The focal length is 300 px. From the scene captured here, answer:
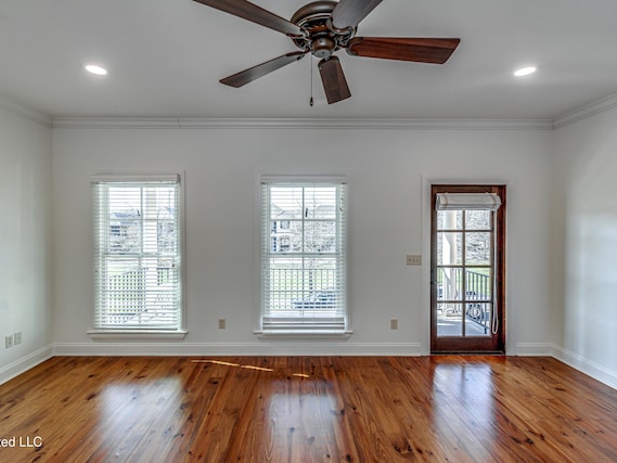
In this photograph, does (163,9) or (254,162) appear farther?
(254,162)

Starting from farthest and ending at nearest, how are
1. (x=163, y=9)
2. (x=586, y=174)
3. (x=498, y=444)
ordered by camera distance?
(x=586, y=174), (x=498, y=444), (x=163, y=9)

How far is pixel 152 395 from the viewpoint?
8.52ft

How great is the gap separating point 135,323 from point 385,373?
2.79m

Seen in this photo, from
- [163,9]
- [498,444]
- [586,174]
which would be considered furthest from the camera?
[586,174]

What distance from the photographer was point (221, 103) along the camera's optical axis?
298 cm

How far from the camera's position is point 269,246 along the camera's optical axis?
138 inches

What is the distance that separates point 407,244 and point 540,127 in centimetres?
202

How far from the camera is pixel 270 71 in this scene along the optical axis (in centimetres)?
179

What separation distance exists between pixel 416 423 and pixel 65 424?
264 cm

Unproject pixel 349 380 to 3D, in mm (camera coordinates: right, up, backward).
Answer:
(390, -1438, -2959)

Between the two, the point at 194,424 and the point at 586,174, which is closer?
the point at 194,424

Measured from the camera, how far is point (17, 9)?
162cm

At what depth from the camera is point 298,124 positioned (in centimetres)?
345

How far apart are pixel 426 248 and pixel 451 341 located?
3.70 ft

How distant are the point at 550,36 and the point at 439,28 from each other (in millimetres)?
752

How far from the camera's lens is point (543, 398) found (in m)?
2.73

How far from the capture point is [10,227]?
9.26 ft

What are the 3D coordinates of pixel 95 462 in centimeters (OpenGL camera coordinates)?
(-134, -145, -184)

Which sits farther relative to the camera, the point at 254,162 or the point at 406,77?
the point at 254,162

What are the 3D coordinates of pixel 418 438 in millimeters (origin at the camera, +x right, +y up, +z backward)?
(762, -1453, -2171)

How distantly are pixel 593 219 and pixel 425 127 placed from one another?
6.19ft

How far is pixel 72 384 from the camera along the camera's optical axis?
9.01 ft
